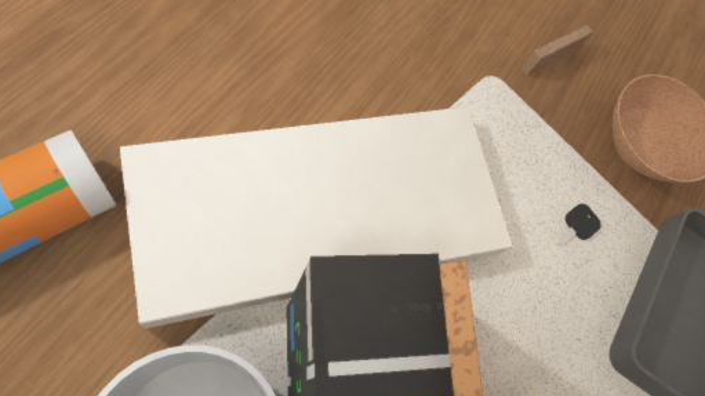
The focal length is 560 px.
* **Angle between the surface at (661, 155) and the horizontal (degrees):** 0
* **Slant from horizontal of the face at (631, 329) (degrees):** 89
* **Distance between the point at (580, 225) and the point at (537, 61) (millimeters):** 137
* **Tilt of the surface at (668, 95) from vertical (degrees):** 28
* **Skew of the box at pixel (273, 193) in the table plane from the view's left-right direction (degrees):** 13
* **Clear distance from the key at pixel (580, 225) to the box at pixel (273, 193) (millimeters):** 48
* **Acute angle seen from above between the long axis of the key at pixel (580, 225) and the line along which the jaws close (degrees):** 38
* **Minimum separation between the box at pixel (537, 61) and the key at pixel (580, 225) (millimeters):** 118
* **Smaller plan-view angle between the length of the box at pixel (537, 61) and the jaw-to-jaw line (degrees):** 33
